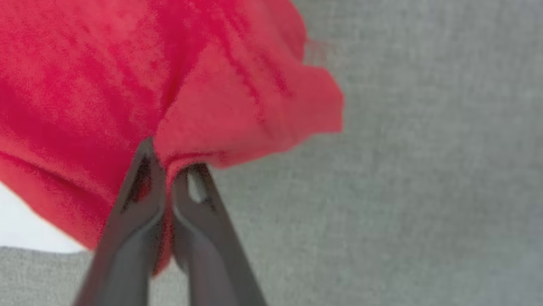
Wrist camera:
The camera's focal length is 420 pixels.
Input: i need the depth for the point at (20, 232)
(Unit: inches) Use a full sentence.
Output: In camera coordinates, the point at (20, 232) has a depth of 5.2 inches.
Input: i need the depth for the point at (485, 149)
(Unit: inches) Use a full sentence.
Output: In camera coordinates, the point at (485, 149) has a depth of 5.9 inches.
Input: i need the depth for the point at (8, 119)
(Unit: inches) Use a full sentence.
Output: In camera coordinates, the point at (8, 119) has a depth of 4.5 inches.
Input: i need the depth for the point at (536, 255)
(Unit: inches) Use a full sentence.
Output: In camera coordinates, the point at (536, 255) has a depth of 6.5 inches.
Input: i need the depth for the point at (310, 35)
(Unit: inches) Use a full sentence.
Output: In camera coordinates, the point at (310, 35) has a depth of 5.1 inches.
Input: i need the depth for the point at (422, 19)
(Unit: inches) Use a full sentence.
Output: In camera coordinates, the point at (422, 19) has a depth of 5.2 inches.
